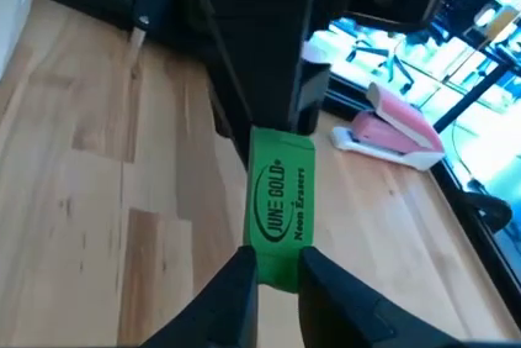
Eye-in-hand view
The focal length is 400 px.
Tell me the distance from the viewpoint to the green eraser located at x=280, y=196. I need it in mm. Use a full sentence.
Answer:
The green eraser located at x=280, y=196 lies at roughly 119mm from the camera.
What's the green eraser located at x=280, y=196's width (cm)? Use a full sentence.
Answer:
The estimated width of the green eraser located at x=280, y=196 is 2cm.
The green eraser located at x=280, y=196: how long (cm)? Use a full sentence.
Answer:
A ruler laid along the green eraser located at x=280, y=196 would read about 5cm.
